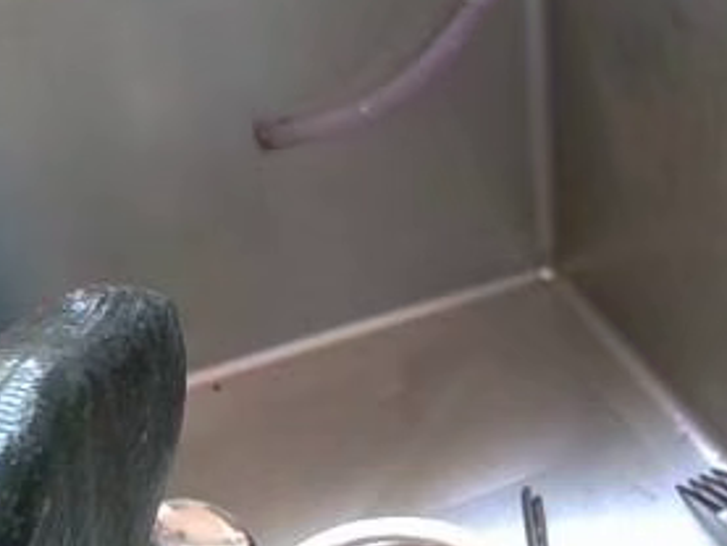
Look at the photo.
[request] For this image, determine the depth of point (221,143). (in inches) No need to be exact.
[reply] Around 19 inches.
[request] Looking at this photo, what's the depth of point (715,229) in inches? No need to be exact.
[reply] Approximately 16 inches.
[request] Point (32,253) and point (494,274): how much farther off is the second one in inches? No need to be exact.
[reply] Depth difference is 3 inches.
[request] How far does point (261,284) lie from the point of view of this shot in inches? No need to be exact.
[reply] That's 21 inches.
[request] how far is it point (494,274) to point (32,253)
(in inches) No need to be exact.
[reply] My estimate is 9 inches.
[request] Length of the straight line joining point (282,379) and point (261,284) in inches? No need to be exact.
[reply] ~2 inches
[request] How far off is point (715,229) from point (261,234) in inches? No need to be exact.
[reply] Around 9 inches, point to point.
[request] How far back from the lens is point (261,234) in inches? No need to be exact.
[reply] About 20 inches from the camera.
